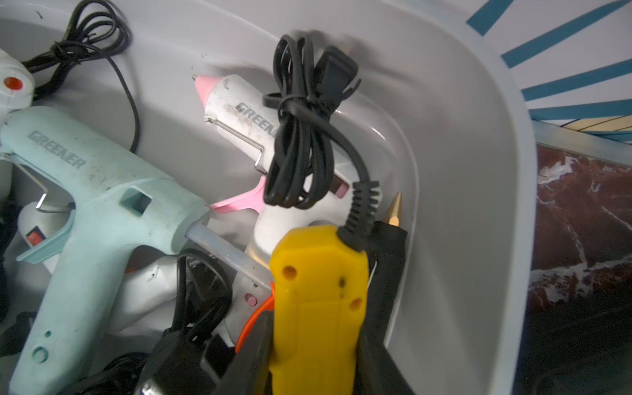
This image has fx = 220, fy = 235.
Along the camera's viewing axis, the spot at pixel (513, 65) is 172 mm out.
From the lens, the spot at pixel (108, 105) is about 190 mm away.
The depth at the spot at pixel (225, 25) is 162 mm.
